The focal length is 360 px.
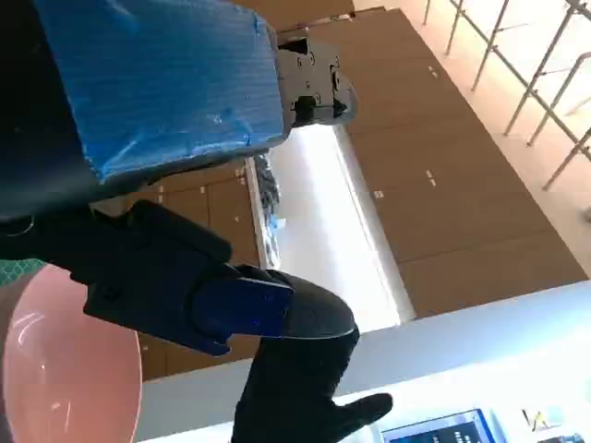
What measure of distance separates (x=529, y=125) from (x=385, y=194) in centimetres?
139.3

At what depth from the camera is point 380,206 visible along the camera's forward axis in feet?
6.807

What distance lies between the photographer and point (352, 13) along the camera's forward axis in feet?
12.246

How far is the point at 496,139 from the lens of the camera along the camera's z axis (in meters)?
2.639

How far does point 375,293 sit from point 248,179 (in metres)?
1.129

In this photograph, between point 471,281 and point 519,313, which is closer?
point 519,313

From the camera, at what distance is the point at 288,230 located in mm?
2533

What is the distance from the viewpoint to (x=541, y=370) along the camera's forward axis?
0.948 m

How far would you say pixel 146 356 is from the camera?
6.274 ft

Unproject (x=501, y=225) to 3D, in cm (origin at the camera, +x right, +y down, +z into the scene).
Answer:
(104.9, 0.9, 181.6)

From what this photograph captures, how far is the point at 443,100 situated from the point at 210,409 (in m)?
2.380

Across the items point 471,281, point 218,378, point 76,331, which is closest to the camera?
point 76,331

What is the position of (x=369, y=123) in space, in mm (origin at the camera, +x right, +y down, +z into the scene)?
(524, -698, 2509)

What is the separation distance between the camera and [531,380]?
97.6 cm

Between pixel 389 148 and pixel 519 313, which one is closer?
pixel 519 313

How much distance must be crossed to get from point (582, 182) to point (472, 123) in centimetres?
83.0

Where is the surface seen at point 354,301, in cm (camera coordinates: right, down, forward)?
(34.6, 44.7, 209.0)

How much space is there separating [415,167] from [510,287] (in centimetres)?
87.0

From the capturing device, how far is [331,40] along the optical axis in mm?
3304

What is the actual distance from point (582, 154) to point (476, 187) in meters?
1.060

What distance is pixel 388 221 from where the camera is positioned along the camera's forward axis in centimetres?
199.8

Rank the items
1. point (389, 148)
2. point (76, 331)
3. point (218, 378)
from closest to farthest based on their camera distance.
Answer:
point (76, 331)
point (218, 378)
point (389, 148)

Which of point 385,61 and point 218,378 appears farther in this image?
point 385,61
